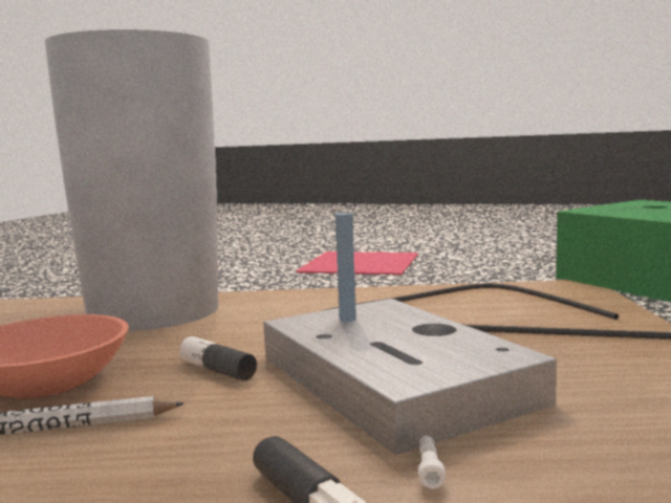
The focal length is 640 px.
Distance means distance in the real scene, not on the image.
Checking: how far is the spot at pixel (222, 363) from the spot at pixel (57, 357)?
79 mm
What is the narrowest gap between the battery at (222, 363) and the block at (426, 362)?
14 mm
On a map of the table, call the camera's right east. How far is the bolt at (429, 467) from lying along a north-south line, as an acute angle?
4°
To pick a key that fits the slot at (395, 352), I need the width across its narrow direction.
7 mm
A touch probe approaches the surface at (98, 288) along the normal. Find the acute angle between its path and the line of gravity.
87°
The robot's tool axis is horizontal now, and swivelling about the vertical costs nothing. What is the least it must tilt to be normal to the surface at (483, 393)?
0°
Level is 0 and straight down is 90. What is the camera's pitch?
10°
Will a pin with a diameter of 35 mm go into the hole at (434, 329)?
Nope
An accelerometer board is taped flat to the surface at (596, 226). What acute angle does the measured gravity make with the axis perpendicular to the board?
90°
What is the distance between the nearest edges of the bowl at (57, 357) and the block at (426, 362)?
73 mm
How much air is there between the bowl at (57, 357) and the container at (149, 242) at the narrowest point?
47 mm
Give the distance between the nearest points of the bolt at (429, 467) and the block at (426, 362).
4 mm
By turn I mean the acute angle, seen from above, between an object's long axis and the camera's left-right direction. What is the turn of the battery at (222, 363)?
42°
